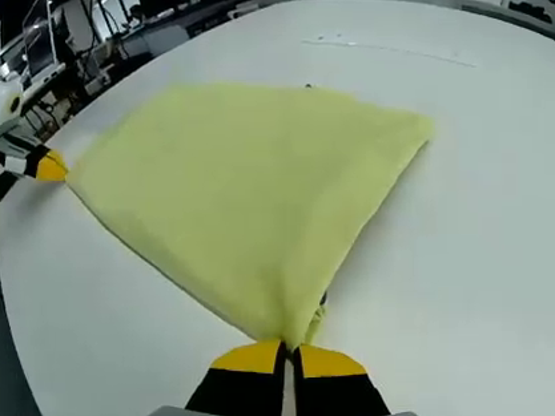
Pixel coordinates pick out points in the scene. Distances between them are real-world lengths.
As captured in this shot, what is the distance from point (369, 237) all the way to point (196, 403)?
0.12m

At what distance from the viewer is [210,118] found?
0.27 metres

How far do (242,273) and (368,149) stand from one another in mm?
117

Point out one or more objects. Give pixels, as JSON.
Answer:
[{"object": "counter", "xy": [534, 189]}]

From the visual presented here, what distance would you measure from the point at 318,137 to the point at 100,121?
1.343 ft

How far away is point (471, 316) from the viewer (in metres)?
0.11

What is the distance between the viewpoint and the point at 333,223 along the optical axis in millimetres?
152

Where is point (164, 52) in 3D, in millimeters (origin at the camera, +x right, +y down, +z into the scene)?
(-973, -1341, 2002)

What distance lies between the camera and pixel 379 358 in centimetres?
10.8

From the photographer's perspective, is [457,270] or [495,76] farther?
[495,76]

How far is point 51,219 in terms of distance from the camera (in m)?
0.24

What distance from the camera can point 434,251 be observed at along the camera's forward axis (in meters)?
0.14

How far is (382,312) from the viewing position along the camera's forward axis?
0.400 ft

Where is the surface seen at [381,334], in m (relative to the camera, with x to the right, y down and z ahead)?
(0.048, 0.059, 0.115)

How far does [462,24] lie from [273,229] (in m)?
0.69

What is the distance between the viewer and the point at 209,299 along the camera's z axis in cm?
14.5

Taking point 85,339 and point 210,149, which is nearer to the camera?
point 85,339

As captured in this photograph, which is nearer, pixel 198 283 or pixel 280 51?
pixel 198 283
